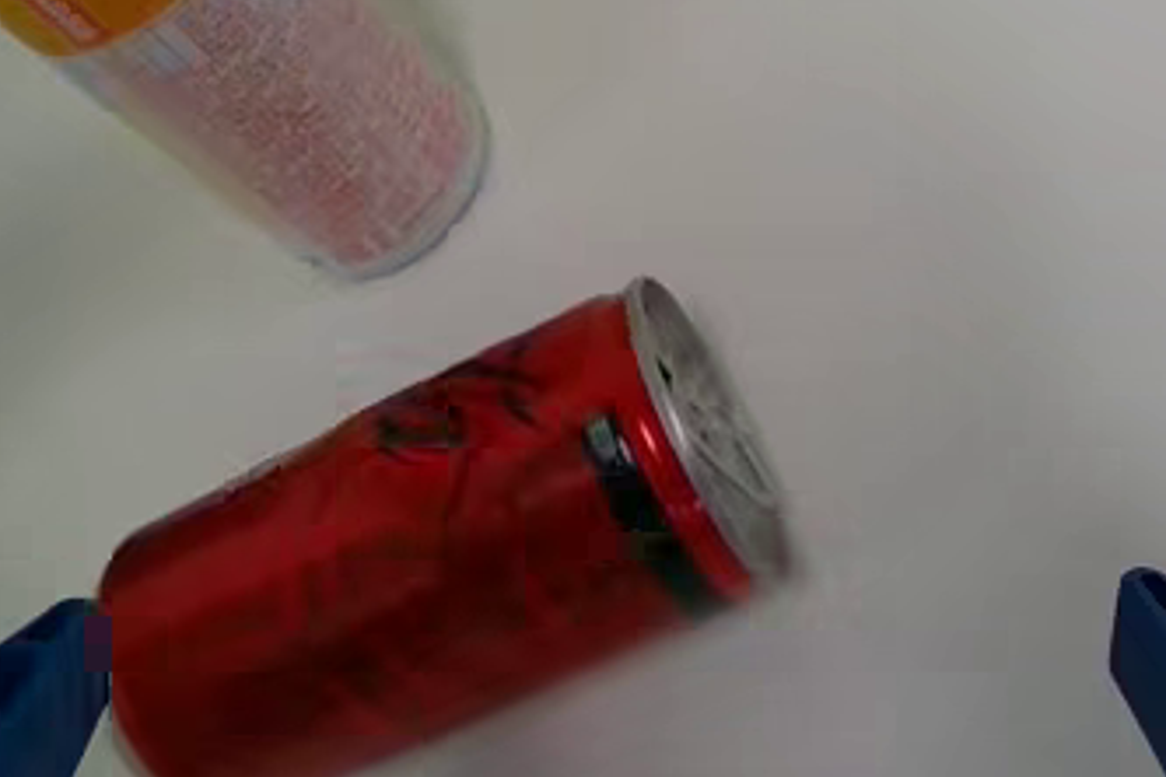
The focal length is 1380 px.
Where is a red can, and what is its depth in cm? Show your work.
Position in the image: (590, 484)
Opposite edges: (357, 418), (497, 704)
Size in pixels = sqrt((497 - 357)^2 + (704 - 418)^2) = 318 px
Actual size ≈ 4.8 cm
Depth = focal length * actual size / size in pixels = 1380 * 4.8 / 318 = 20.8 cm
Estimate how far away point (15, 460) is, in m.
0.317
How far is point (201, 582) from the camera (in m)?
0.208
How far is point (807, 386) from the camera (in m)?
0.243
